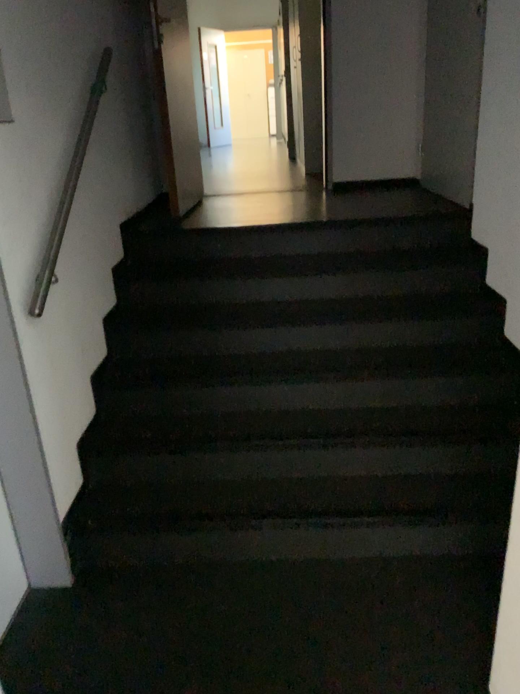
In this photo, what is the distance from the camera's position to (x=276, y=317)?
281 centimetres

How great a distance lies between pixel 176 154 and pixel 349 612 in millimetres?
2894

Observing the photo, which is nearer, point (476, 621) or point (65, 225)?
point (476, 621)

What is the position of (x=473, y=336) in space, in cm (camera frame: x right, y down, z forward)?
(98, -1, 266)

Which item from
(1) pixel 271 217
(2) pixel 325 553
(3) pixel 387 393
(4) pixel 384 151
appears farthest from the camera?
(4) pixel 384 151

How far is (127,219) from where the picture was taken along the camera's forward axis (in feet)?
10.8

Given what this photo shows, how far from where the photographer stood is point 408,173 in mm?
4148

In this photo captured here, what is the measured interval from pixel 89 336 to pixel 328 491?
3.96ft

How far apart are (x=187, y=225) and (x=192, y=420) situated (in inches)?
56.6

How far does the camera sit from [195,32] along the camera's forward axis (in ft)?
12.5

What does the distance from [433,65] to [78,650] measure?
3445 mm

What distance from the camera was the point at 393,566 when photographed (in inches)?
83.1

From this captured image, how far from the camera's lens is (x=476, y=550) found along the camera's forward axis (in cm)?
210

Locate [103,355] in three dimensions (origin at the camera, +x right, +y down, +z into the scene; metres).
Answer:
(-0.73, 0.07, 2.72)

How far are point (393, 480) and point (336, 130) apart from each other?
270cm

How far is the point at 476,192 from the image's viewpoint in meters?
2.79

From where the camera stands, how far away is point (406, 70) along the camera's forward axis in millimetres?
3918

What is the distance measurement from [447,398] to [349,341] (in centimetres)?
50

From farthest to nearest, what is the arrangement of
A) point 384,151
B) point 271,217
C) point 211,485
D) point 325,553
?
point 384,151, point 271,217, point 211,485, point 325,553

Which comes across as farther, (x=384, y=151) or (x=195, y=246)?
(x=384, y=151)

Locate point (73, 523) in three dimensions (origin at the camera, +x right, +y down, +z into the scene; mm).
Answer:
(-687, 679, 2148)

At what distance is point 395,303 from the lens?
280 cm

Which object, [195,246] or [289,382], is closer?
[289,382]
